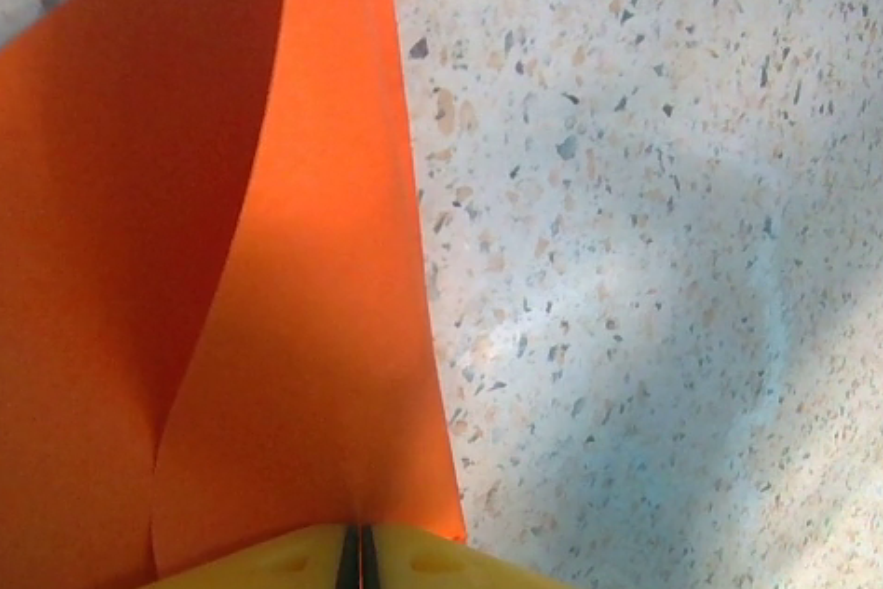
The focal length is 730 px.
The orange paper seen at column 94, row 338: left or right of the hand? left
